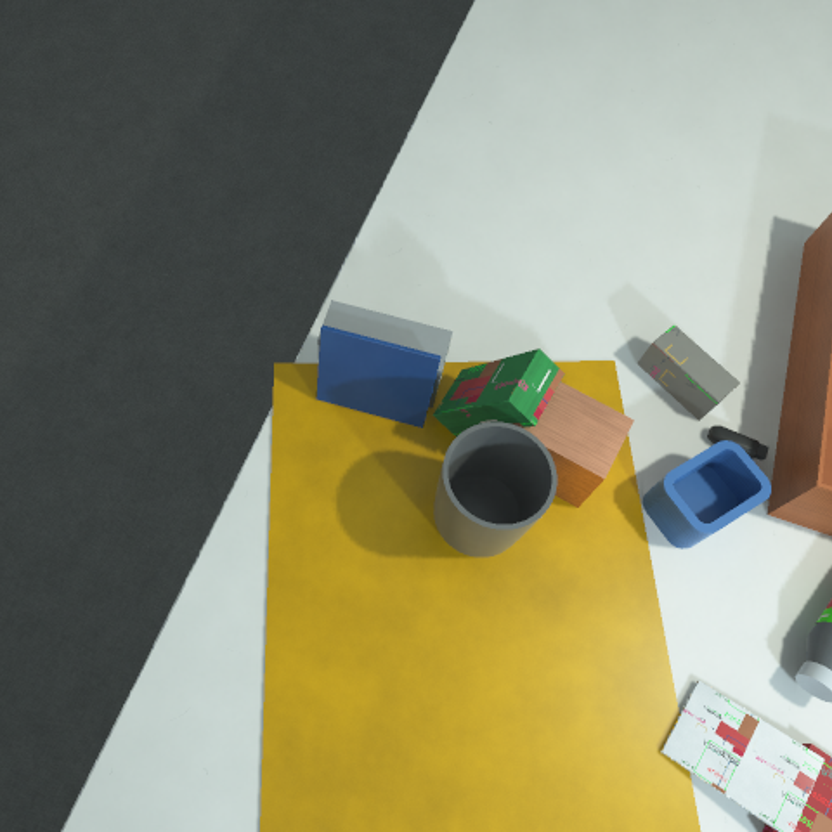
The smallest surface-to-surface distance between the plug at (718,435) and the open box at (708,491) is 1.7 cm.
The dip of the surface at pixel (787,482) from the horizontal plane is 90°.
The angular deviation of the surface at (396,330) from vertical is 90°.
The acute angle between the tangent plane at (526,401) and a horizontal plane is 31°.
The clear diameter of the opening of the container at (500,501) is 7.8 cm.
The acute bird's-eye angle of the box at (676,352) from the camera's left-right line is 49°.
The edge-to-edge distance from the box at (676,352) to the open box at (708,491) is 4.0 cm.
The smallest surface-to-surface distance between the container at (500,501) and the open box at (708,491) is 10.4 cm.
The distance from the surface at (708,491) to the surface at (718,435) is 5.3 cm.
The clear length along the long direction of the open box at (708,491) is 6.6 cm.
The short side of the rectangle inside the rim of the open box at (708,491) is 4.3 cm.
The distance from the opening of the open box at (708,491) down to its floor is 4.1 cm.
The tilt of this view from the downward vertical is 25°.
